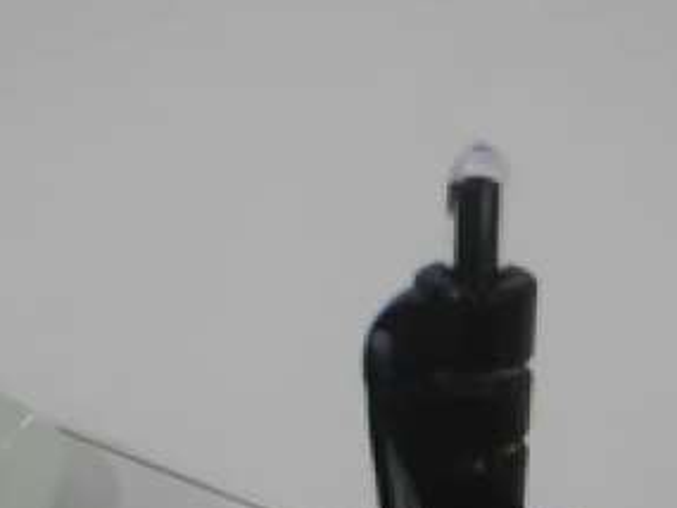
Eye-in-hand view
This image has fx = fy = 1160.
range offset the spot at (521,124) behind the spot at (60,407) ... 16 cm.
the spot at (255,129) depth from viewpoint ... 63 cm.
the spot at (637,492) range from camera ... 39 cm.
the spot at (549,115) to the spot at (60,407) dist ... 30 cm.
